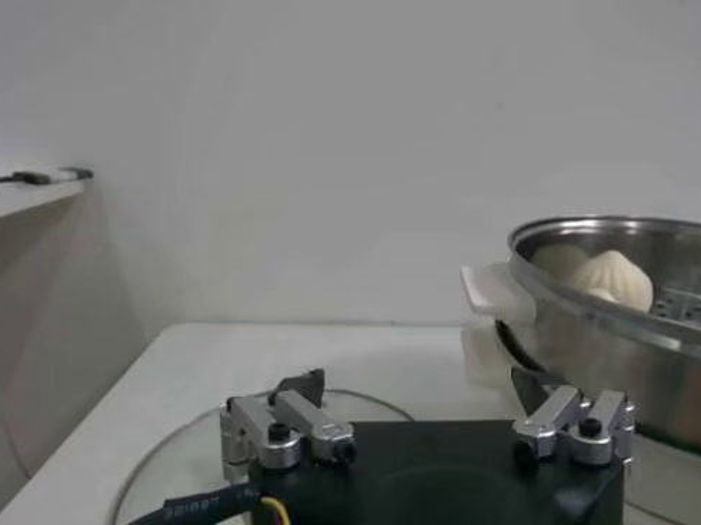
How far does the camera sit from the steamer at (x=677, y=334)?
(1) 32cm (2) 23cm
2
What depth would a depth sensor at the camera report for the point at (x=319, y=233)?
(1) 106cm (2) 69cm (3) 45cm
2
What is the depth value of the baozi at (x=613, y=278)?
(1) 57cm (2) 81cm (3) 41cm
3
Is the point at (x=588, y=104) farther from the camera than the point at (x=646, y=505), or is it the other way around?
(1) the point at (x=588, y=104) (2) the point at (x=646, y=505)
1
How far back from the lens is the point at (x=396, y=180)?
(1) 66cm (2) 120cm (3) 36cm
1
